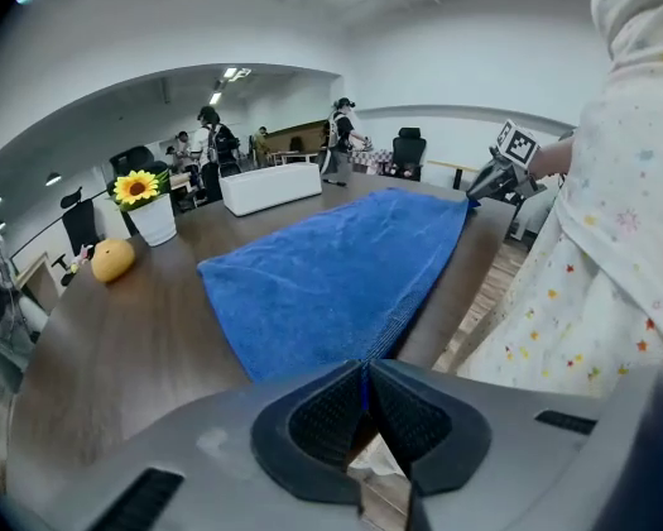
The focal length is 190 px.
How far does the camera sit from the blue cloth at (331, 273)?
8.9 in

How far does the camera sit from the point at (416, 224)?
12.6 in

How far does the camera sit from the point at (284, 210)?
18.1 in

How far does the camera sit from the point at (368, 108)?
100.8 in

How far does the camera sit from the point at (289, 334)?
6.4 in

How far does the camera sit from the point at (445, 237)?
10.9 in

